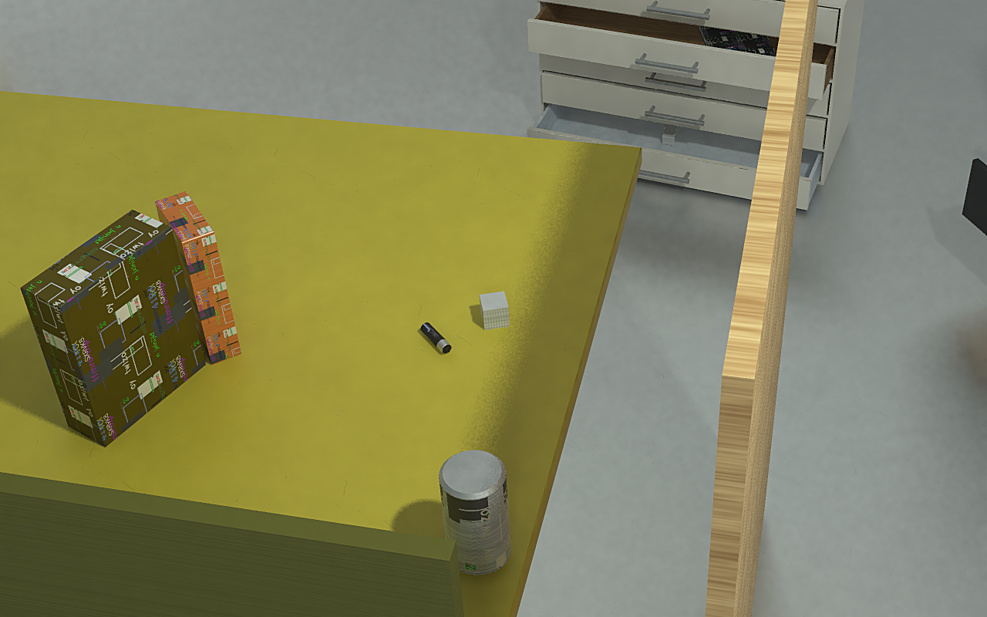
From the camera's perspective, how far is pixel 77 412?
1605mm

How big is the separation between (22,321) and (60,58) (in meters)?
2.182

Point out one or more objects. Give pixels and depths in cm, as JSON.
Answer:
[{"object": "cube", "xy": [494, 310], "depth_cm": 171.8}, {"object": "box", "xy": [202, 276], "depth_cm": 163.2}]

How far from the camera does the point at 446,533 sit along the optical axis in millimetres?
1432

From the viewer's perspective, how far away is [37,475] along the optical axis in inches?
62.51

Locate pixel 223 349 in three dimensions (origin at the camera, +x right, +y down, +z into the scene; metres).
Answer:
(-0.324, 0.050, 1.708)

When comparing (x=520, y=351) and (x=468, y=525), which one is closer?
(x=468, y=525)

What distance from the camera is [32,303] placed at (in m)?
1.513

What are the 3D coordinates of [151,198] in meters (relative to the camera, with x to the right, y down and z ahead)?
(-0.477, -0.153, 1.985)

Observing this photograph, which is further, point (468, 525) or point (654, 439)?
point (654, 439)

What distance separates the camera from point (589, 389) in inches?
106.84

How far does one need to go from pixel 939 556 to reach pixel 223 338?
131.2 cm

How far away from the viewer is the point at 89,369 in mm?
1550

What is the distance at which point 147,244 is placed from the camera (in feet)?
5.109

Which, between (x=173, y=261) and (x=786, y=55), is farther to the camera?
(x=173, y=261)

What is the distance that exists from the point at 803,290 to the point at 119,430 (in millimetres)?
1671

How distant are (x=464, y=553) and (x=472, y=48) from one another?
97.22 inches

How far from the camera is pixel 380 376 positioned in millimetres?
1682
